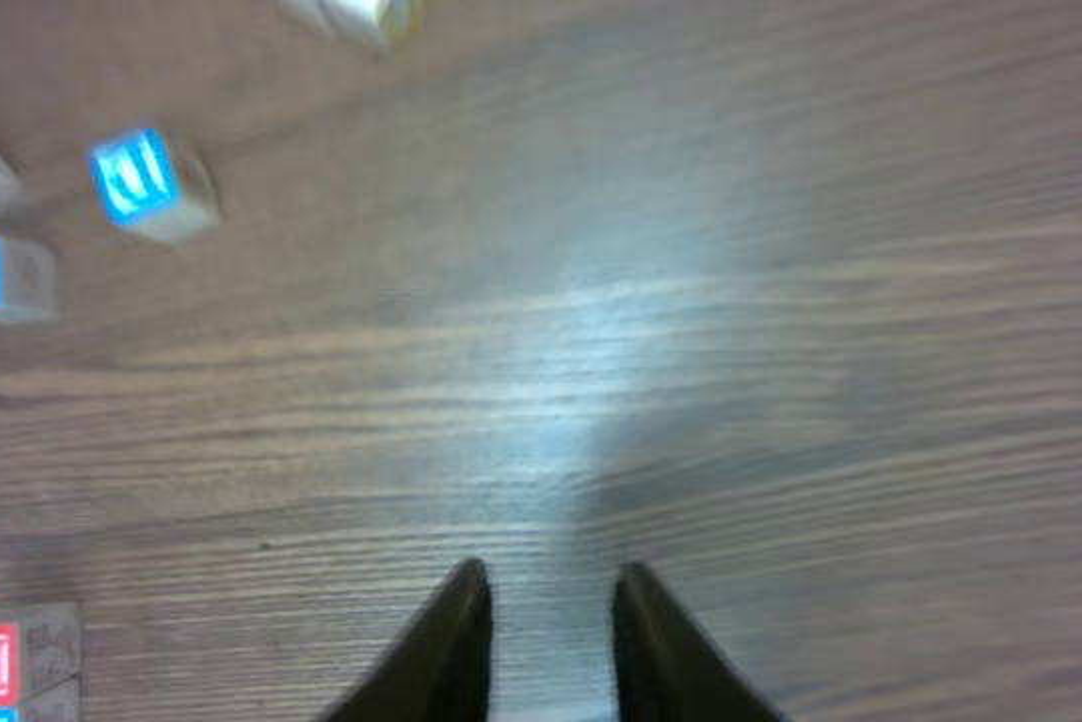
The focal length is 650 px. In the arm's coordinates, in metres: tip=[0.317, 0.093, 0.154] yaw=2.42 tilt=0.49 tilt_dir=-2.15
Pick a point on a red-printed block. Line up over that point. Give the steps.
Red-printed block: at (9, 658)
Spot straight below the gripper: (581, 471)
Offset right in the picture ≈ -0.218 m
Offset up in the picture ≈ -0.073 m
Picture right, in the arm's axes = (cos(yaw), sin(yaw)) = (cos(2.42), sin(2.42)) = (-0.751, 0.661)
Picture up, in the arm's axes = (-sin(yaw), cos(yaw)) = (-0.661, -0.751)
Move = offset right · picture right + offset up · picture up = -0.218 · (-0.751, 0.661) + (-0.073) · (-0.661, -0.751) = (0.212, -0.089) m
New position = tip + move = (0.317, 0.093) + (0.212, -0.089) = (0.529, 0.004) m
Length of the move = √(0.212² + (-0.089)²) = 0.230 m
Lined up already (within 0.02 m)? 0.230 ≥ 0.02, so no
